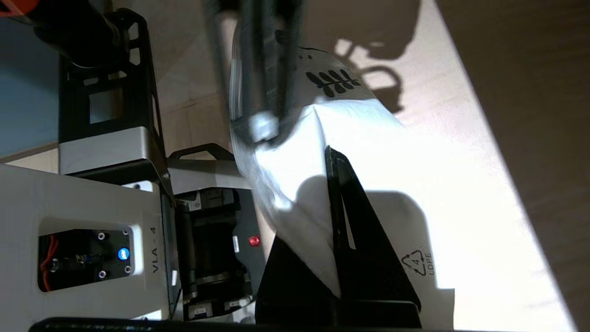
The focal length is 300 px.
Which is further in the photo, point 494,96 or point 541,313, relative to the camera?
point 494,96

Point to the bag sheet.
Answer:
(414, 184)

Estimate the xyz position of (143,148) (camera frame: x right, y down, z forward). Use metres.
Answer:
(-0.225, -0.022, 0.435)

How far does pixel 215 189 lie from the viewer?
0.824m

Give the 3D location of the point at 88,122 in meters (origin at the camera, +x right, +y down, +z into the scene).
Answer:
(-0.326, -0.063, 0.462)

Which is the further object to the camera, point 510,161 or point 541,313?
point 510,161

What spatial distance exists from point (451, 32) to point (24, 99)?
46.56 inches

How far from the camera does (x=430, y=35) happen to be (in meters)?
0.270

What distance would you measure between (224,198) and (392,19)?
663mm

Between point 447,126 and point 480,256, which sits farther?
point 447,126

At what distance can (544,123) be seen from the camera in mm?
238

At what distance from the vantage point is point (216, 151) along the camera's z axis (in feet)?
2.800

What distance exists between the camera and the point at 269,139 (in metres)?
0.104

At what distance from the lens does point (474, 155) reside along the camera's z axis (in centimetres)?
24.0

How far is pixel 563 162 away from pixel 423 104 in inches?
4.42

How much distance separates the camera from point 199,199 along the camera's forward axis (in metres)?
0.832

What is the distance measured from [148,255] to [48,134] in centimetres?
110.1

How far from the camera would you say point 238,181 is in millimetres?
803
